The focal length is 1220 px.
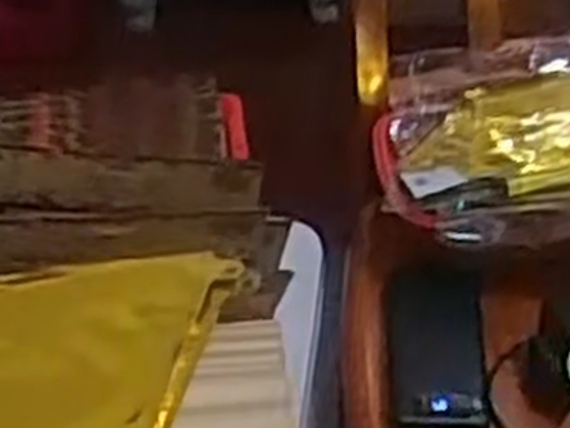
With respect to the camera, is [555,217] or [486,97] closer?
[555,217]

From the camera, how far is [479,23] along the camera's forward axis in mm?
1153

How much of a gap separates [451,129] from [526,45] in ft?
0.37

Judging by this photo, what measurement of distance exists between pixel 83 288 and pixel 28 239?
212 mm

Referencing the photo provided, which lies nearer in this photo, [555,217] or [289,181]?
[555,217]

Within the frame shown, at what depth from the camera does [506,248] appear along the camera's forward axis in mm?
982

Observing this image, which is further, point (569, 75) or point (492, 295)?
point (569, 75)

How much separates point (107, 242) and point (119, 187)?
0.10 metres

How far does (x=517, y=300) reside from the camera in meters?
0.98

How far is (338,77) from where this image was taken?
141.4 centimetres

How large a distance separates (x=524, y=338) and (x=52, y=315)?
499 mm

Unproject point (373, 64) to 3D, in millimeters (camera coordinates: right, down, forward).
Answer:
(83, -141, 1156)

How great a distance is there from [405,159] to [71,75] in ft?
4.26

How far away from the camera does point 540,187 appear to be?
1010 mm

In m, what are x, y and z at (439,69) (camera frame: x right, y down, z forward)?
(0.144, -0.135, 1.149)

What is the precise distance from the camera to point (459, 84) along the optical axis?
113.8 cm

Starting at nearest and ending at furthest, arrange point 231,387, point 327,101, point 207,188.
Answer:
point 231,387 → point 207,188 → point 327,101

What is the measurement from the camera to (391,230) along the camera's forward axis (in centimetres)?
99.2

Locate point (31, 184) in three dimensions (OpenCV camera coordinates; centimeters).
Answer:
(-18.4, -2.2, 87.9)

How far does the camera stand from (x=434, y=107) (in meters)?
1.13

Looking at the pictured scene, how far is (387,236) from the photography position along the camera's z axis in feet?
3.25

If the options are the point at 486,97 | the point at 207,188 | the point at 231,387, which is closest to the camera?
the point at 231,387

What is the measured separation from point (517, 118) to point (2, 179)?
1.590 feet
